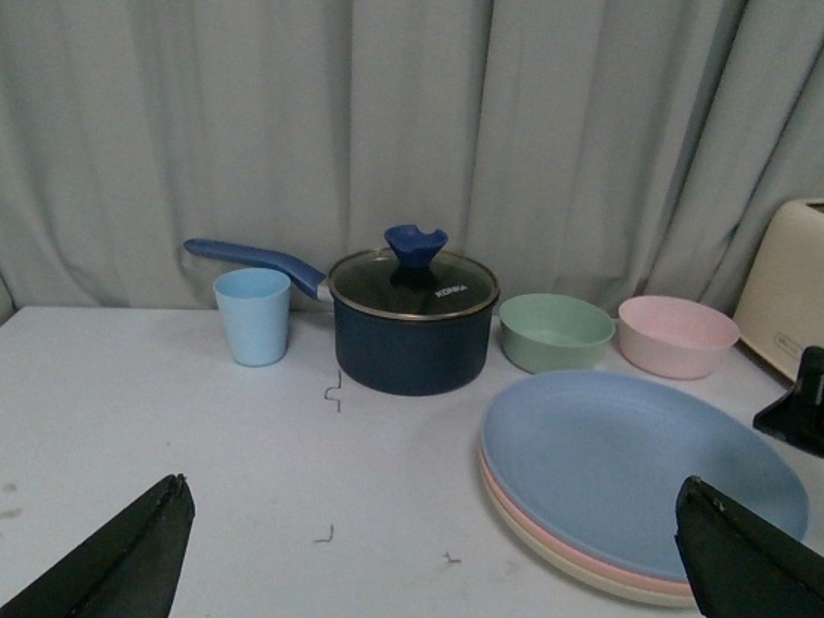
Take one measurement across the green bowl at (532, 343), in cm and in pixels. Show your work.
Real size ≈ 11.6 cm
Edges: (500, 335), (614, 329)
Size in pixels = sqrt((614 - 500)^2 + (335 - 329)^2) = 114 px
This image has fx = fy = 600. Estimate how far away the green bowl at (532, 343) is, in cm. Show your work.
Depth = focal length * real size / size in pixels = 600 * 11.6 / 114 = 61.1 cm
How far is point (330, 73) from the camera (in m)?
0.557
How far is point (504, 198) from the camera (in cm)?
62.1
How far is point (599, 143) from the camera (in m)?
0.600
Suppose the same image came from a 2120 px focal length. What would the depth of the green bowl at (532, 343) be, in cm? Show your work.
Depth = focal length * real size / size in pixels = 2120 * 11.6 / 114 = 215.7 cm
